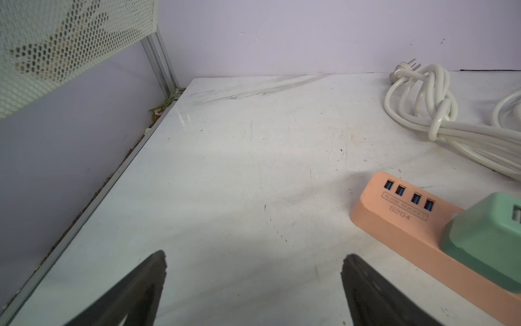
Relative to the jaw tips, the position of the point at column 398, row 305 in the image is lower.
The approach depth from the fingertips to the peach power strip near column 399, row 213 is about 6cm.
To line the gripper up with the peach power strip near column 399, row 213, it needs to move 12cm right.
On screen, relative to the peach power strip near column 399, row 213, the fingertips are lower.
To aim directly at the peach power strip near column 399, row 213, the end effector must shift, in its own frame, down.
